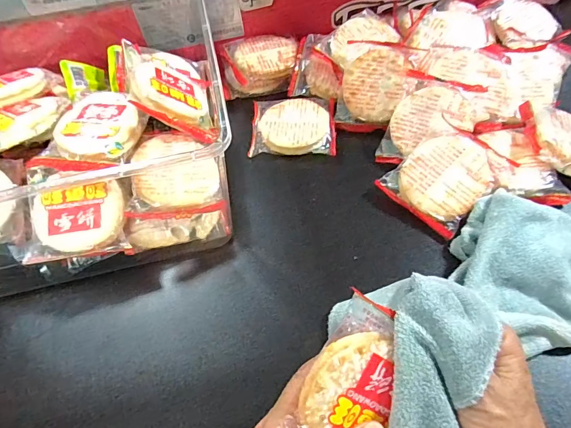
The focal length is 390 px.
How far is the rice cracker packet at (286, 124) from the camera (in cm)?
44.6
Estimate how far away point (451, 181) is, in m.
0.363
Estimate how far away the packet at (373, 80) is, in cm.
43.3
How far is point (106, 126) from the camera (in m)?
0.357
